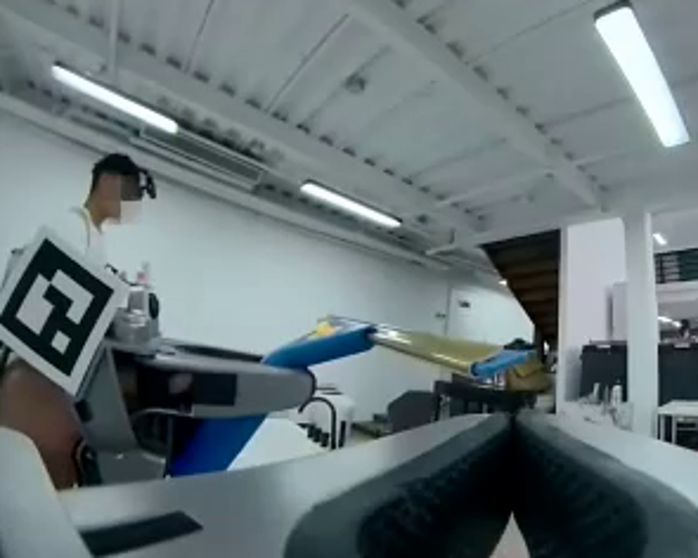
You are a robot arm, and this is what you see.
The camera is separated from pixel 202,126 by 3.90 metres.
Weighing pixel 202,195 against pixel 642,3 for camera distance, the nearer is pixel 642,3.
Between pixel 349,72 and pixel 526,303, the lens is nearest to pixel 349,72.
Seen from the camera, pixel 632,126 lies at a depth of 2.03 metres.
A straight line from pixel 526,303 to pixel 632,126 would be 3.46 metres long.
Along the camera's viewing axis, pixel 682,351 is 2.29 metres out.
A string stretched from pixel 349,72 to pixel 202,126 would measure 2.08 metres.
